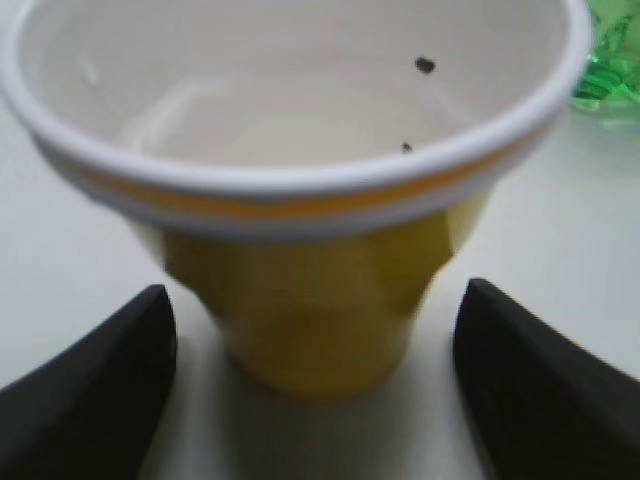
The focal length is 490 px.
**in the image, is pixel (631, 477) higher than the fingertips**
No.

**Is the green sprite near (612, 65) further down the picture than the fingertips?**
No.

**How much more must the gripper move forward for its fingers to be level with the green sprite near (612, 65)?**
0.080m forward.

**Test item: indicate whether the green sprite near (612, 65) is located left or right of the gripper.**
That's right.

